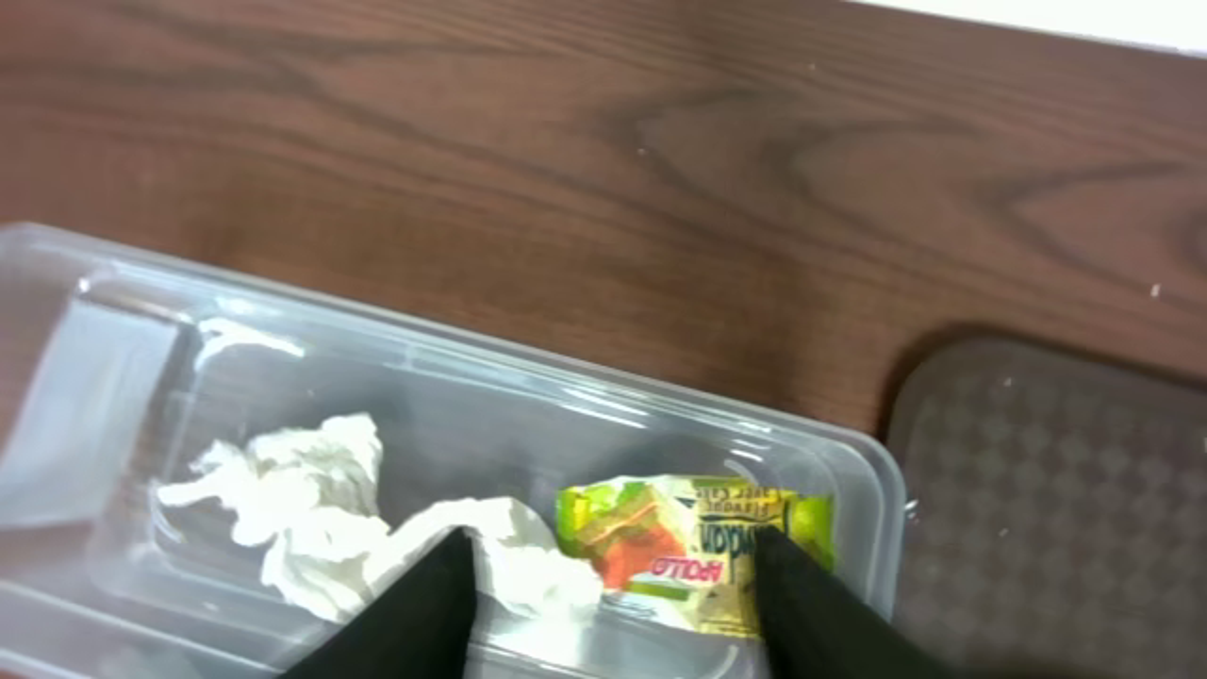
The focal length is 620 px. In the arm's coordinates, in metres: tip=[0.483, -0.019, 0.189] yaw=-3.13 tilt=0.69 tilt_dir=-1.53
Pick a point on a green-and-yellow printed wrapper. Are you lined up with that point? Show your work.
Green-and-yellow printed wrapper: at (683, 540)
Where the gripper would land if lowered vertically: (613, 513)
Error right in the picture ≈ 0.027 m
Error up in the picture ≈ -0.009 m
Picture right, in the arm's axes = (cos(yaw), sin(yaw)) = (cos(-3.13), sin(-3.13)) = (-1.000, -0.012)
Picture up, in the arm's axes = (-sin(yaw), cos(yaw)) = (0.012, -1.000)
Move = error right × picture right + error up × picture up = 0.027 × (-1.000, -0.012) + (-0.009) × (0.012, -1.000) = (-0.027, 0.009) m
Goal = tip + move = (0.483, -0.019) + (-0.027, 0.009) = (0.456, -0.010) m
Length of the move = √((-0.027)² + 0.009²) = 0.028 m
Lined up (within 0.02 m)? 0.028 ≥ 0.02, so no
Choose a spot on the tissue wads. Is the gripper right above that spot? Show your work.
Tissue wads: at (310, 510)
Where the gripper would land if lowered vertically: (613, 513)
Error right in the picture ≈ -0.121 m
Error up in the picture ≈ 0.000 m
Picture right, in the arm's axes = (cos(yaw), sin(yaw)) = (cos(-3.13), sin(-3.13)) = (-1.000, -0.012)
Picture up, in the arm's axes = (-sin(yaw), cos(yaw)) = (0.012, -1.000)
Move = error right × picture right + error up × picture up = -0.121 × (-1.000, -0.012) + 0.000 × (0.012, -1.000) = (0.121, 0.001) m
Goal = tip + move = (0.483, -0.019) + (0.121, 0.001) = (0.604, -0.018) m
Length of the move = √(0.121² + 0.001²) = 0.121 m
Lined up (within 0.02 m)? 0.121 ≥ 0.02, so no
